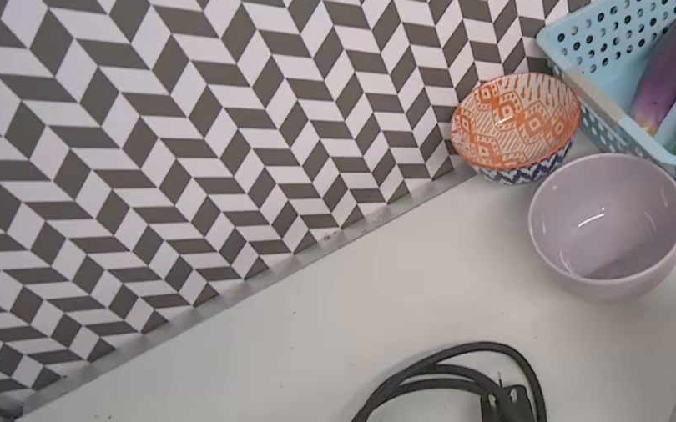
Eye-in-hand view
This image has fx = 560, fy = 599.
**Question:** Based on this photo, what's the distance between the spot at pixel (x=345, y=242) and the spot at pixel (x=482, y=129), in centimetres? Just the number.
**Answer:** 17.3

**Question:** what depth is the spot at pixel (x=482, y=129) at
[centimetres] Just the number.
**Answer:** 52.0

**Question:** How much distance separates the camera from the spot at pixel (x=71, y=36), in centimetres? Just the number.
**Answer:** 43.8

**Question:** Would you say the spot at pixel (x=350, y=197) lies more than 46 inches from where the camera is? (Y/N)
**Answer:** N

